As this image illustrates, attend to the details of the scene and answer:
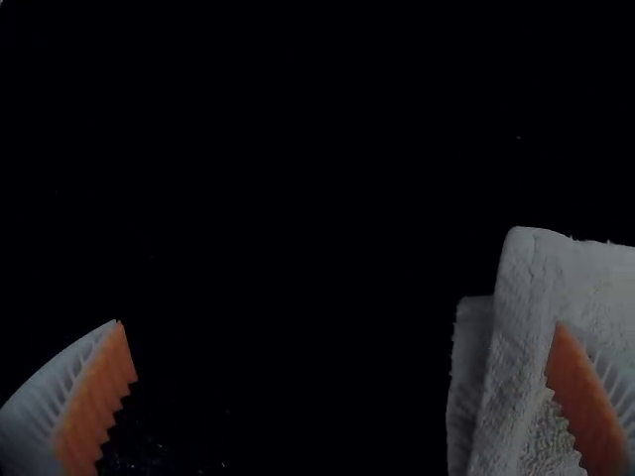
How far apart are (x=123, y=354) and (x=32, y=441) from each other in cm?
3.4

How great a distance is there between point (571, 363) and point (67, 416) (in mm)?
86

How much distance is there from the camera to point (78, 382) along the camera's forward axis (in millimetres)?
81

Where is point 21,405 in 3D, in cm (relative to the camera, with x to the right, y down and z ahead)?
(-5.4, 2.6, 7.1)

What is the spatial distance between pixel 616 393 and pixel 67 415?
88mm

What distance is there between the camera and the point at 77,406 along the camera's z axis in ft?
0.255

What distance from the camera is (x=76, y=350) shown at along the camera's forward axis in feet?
0.289

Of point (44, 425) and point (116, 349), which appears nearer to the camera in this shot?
point (44, 425)

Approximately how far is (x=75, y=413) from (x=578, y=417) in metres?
0.085

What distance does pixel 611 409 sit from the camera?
2.78 inches

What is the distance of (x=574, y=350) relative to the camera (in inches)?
3.40

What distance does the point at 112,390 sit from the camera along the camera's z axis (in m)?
0.093

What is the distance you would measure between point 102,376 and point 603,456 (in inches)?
3.44

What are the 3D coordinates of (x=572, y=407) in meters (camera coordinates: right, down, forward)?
(0.040, 0.028, 0.085)

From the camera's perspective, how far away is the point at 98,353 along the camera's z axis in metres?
0.089

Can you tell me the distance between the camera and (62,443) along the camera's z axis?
0.226 ft

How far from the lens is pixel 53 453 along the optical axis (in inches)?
2.60

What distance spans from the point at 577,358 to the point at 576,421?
1.1cm

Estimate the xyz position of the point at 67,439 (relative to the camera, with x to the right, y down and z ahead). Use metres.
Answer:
(-0.045, 0.031, 0.072)
